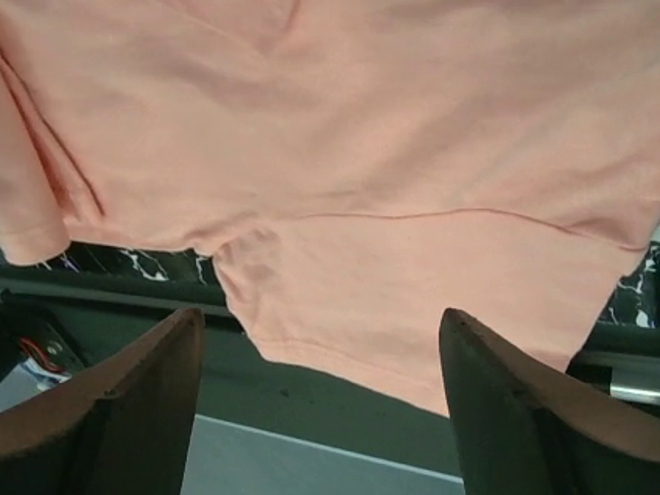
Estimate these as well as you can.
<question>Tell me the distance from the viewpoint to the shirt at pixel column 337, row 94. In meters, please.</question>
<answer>0.250m</answer>
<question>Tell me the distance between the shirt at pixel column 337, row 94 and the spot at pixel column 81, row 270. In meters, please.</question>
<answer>0.293m</answer>
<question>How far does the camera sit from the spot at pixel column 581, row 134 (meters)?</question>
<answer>0.217m</answer>
